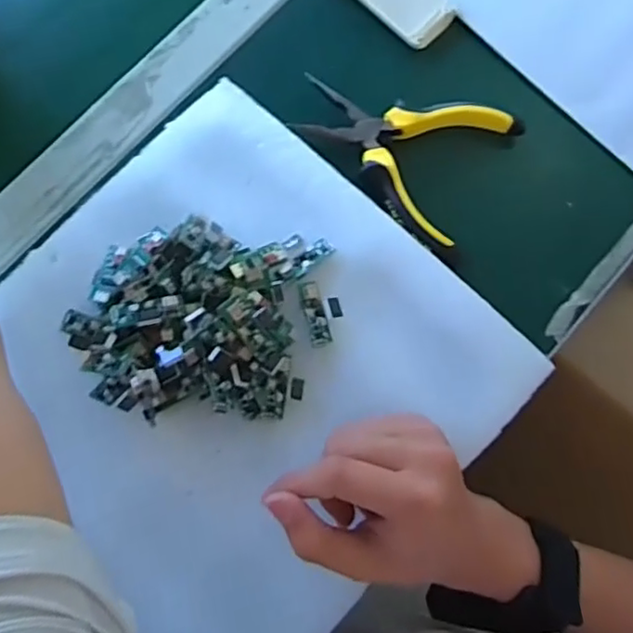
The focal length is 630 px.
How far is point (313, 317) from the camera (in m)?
0.37
